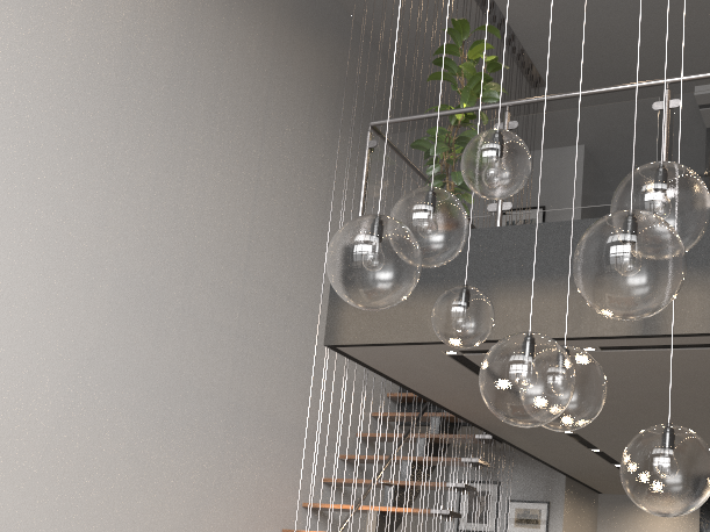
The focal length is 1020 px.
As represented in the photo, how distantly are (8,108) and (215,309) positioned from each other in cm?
194

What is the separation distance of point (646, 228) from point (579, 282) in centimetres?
18

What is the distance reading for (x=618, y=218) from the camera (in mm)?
2145

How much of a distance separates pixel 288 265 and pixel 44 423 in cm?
263

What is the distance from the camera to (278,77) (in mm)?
7526

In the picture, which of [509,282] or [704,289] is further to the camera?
[509,282]

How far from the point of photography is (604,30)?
8378 mm

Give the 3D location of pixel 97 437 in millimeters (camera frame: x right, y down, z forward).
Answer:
(-1425, 947, 5567)

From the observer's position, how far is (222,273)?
6733 mm

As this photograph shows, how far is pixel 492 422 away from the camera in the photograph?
7.10 m

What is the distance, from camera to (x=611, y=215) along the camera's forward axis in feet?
7.12

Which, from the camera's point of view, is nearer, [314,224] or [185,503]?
[185,503]

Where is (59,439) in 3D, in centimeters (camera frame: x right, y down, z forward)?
(-156, 92, 532)

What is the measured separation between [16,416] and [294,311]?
2.75 metres

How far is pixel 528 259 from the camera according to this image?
5.08 metres

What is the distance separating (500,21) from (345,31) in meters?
1.24

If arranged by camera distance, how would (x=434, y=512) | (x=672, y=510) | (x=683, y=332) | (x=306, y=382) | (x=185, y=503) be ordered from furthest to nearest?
1. (x=306, y=382)
2. (x=434, y=512)
3. (x=185, y=503)
4. (x=683, y=332)
5. (x=672, y=510)

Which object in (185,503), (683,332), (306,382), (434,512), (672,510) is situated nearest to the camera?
(672,510)

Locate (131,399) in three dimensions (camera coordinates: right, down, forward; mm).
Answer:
(-1289, 771, 5849)

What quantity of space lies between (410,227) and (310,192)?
5151 millimetres

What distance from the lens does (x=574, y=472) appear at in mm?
8990

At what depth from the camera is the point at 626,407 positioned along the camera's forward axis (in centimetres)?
618
